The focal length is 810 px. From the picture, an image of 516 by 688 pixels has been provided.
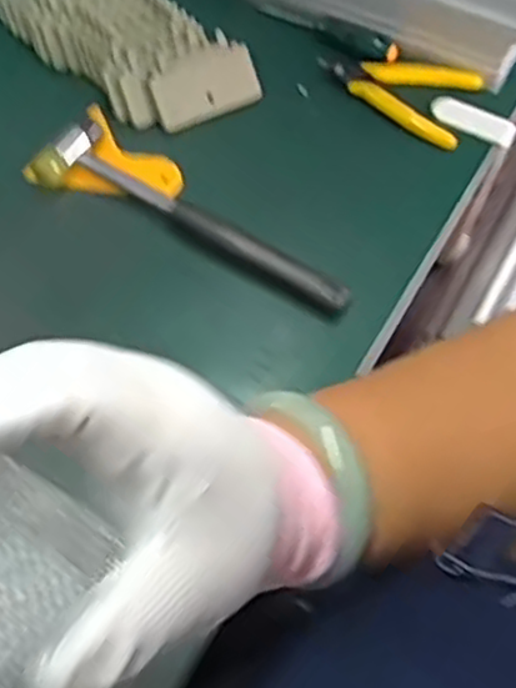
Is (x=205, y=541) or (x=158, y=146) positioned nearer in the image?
(x=205, y=541)

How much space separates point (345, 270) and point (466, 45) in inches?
8.17

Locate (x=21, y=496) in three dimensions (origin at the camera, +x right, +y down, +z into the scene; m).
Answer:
(-0.081, 0.051, 0.275)

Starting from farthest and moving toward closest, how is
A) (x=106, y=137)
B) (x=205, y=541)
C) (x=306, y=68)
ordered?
(x=306, y=68) → (x=106, y=137) → (x=205, y=541)

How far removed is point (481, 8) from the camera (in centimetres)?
59.6

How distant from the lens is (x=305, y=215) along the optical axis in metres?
0.606

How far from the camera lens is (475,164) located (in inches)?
24.64

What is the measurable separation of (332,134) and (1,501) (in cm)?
44.1

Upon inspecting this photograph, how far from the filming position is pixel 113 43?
0.589 m

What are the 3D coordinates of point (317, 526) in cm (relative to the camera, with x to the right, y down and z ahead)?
(1.9, 6.0, 28.6)

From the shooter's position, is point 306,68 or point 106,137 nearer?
point 106,137

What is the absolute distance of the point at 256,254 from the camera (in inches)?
21.20

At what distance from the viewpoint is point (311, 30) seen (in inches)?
26.03

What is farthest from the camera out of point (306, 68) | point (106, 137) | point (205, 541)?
point (306, 68)

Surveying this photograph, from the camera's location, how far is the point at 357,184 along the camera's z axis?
62.0 centimetres

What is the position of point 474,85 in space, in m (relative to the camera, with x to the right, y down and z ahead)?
(0.167, -0.206, 0.646)

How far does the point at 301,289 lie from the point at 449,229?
0.151 metres

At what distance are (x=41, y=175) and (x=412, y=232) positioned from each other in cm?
27.6

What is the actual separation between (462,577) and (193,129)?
1.359ft

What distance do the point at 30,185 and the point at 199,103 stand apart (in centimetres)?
14.5

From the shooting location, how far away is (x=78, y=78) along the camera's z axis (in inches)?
24.35

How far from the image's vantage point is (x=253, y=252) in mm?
539
